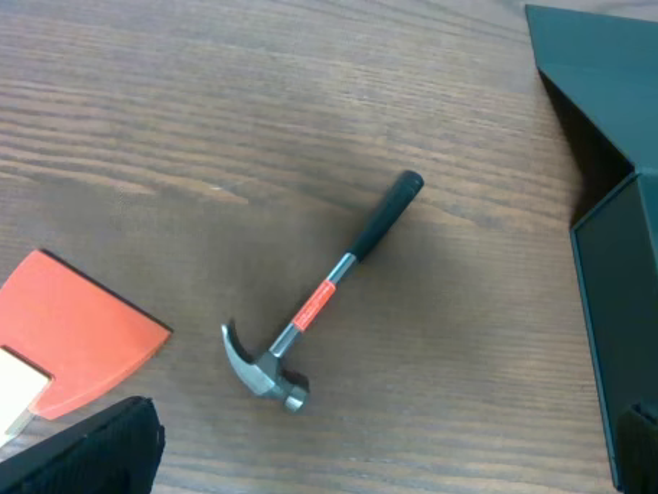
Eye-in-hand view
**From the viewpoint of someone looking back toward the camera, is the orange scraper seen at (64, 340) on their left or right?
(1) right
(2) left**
1

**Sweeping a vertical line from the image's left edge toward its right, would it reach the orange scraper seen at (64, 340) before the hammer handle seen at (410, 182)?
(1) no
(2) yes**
2

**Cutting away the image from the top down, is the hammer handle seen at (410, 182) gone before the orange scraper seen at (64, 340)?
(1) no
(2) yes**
2

